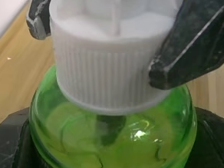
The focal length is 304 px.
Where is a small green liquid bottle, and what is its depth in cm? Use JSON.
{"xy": [112, 150], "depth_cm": 6.5}
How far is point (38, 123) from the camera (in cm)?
7.2
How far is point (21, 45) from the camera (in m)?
0.373
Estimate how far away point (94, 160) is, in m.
0.065
